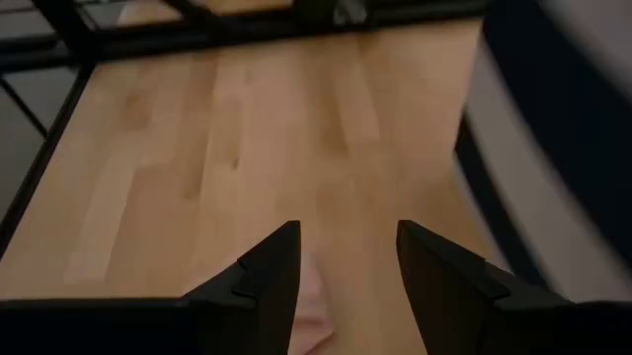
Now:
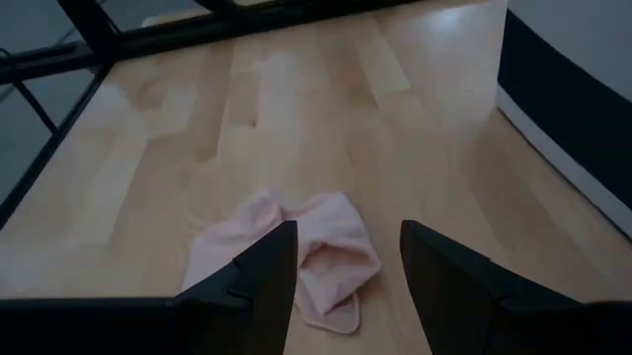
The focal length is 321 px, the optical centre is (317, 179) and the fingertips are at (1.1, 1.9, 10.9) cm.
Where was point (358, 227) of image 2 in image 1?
[318, 293]
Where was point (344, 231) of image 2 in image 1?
[306, 297]
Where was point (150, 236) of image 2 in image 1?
[144, 278]
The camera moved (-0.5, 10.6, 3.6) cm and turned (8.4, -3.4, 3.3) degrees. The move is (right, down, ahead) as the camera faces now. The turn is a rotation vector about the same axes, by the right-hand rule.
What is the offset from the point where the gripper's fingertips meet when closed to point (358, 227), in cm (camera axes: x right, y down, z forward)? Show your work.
Same point in image 1: (318, 293)
Lens distortion: small
With the camera's turn undone = (318, 293) rotated by (-8.4, 3.4, -3.3) degrees = (346, 349)
Disparity in y = 349 - 227 = 122 px
Pixels from centre = 349 - 179 = 170 px
Depth = (focal length * move down - pixels from centre * move ahead) / disparity = (321 * 10.6 - 170 * 3.6) / 122 = (3402.6 - 612) / 122 = 2790.6 / 122 = 22.9 cm
Right of the camera = (x - centre x) * depth / focal length = (358 - 317) * 22.9 / 321 = 2.9 cm
Down from the camera = (y - centre y) * depth / focal length = (227 - 179) * 22.9 / 321 = 3.4 cm
Offset = (right, down, depth) - fingertips = (2.9, 3.4, 22.9) - (1.1, 1.9, 10.9) = (1.8, 1.5, 12.0) cm
Is that point where the fingertips would close? no
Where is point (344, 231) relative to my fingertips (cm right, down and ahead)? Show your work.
Same point in image 1: (306, 297)
Lens distortion: small
With the camera's turn undone = (306, 297) rotated by (-8.4, 3.4, -3.3) degrees = (334, 354)
Disparity in y = 354 - 231 = 123 px
Pixels from centre = 354 - 179 = 175 px
Depth = (focal length * move down - pixels from centre * move ahead) / disparity = (321 * 10.6 - 175 * 3.6) / 123 = (3402.6 - 630) / 123 = 2772.6 / 123 = 22.5 cm
Right of the camera = (x - centre x) * depth / focal length = (344 - 317) * 22.5 / 321 = 1.9 cm
Down from the camera = (y - centre y) * depth / focal length = (231 - 179) * 22.5 / 321 = 3.6 cm
Offset = (right, down, depth) - fingertips = (1.9, 3.6, 22.5) - (1.1, 1.9, 10.9) = (0.8, 1.7, 11.6) cm
Is that point where the fingertips would close? no
